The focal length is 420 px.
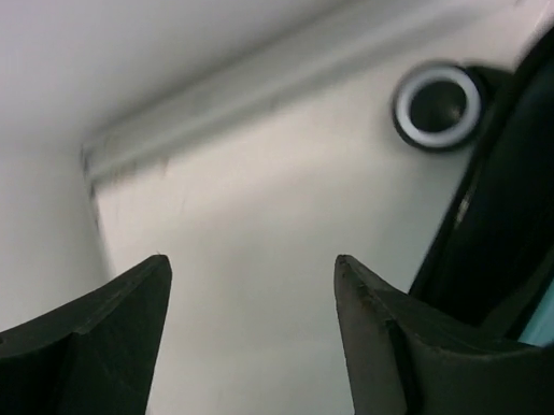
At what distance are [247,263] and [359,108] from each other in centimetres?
15.4

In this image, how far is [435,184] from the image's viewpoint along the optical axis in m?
0.30

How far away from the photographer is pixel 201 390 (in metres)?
0.37

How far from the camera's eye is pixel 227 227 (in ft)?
1.19

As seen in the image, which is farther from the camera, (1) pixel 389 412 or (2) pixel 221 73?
(2) pixel 221 73

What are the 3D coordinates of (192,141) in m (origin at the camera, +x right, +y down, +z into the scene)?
(-0.077, -0.060, 0.381)

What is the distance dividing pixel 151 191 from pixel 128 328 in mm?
303

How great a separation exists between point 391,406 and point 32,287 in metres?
0.43

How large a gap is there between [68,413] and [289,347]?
0.916ft

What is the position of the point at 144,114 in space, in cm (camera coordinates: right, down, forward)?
(-12.9, -9.1, 40.9)

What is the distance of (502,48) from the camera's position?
0.924 ft

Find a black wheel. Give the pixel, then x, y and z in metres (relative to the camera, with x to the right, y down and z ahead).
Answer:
(439, 105), at (0.105, -0.066, 0.276)

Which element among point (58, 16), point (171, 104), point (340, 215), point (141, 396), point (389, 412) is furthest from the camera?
point (171, 104)

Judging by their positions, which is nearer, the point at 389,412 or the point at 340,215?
the point at 389,412

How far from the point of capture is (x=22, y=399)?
0.06 meters

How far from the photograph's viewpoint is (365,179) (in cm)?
31.6

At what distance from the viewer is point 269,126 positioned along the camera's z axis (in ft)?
1.14

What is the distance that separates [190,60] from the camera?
35.1 cm
